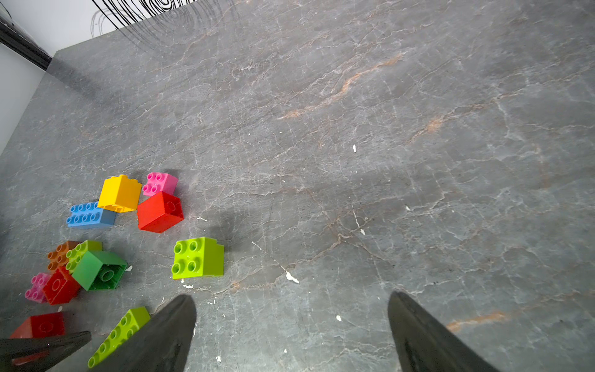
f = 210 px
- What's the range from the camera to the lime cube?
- It's roughly 7.4 inches from the lens.
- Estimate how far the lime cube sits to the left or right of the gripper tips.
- Something like 3.4 inches to the left.
